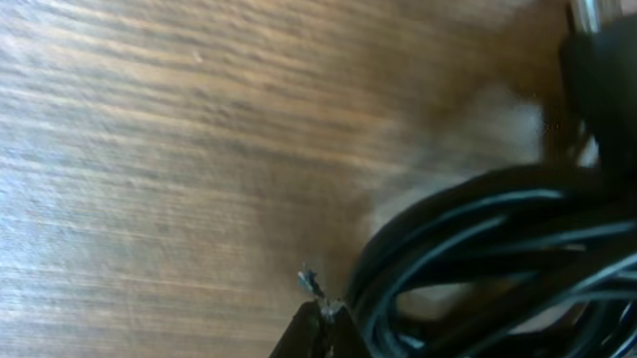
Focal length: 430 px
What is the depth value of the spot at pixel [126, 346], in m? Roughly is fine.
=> It's 0.13 metres away.
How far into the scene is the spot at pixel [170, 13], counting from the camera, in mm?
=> Estimated at 96 millimetres.
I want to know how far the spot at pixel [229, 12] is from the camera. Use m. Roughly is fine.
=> Looks like 0.10 metres.
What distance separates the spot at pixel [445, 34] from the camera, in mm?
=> Somewhere near 106 millimetres.
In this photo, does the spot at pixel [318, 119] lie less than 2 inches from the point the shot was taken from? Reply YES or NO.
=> NO
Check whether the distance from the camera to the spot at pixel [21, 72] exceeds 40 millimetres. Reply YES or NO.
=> YES
